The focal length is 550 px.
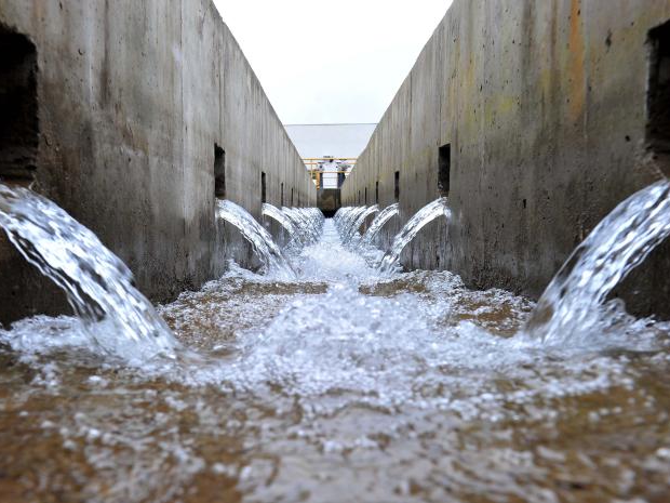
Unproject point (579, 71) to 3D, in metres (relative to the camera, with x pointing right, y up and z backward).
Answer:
(1.25, 0.92, -2.87)

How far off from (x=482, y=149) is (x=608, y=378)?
3.03 meters

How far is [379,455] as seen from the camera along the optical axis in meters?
1.22

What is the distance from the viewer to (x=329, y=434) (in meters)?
1.35

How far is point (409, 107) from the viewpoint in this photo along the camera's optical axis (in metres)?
7.89

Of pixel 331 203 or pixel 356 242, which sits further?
pixel 331 203

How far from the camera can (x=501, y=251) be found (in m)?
4.00

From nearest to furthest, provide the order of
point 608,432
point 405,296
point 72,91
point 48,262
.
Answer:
1. point 608,432
2. point 48,262
3. point 72,91
4. point 405,296

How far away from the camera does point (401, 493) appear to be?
3.45 feet

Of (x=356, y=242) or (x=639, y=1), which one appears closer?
(x=639, y=1)

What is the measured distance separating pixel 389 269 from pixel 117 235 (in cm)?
410

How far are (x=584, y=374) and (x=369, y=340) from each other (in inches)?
33.1

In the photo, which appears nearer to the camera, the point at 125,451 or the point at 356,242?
the point at 125,451

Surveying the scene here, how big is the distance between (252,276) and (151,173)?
2.22 m

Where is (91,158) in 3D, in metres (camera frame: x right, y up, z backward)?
(-1.25, 0.48, -2.81)

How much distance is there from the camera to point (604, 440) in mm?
1241

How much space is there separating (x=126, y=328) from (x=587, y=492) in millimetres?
1852

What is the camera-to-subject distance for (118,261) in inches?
107

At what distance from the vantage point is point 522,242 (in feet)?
12.0

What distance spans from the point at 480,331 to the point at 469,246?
2.18m

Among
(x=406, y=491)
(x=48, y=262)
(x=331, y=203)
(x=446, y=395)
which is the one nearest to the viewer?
(x=406, y=491)

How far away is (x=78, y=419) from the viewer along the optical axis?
4.65 feet

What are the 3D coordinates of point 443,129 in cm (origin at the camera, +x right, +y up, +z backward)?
(110, 124, -565)
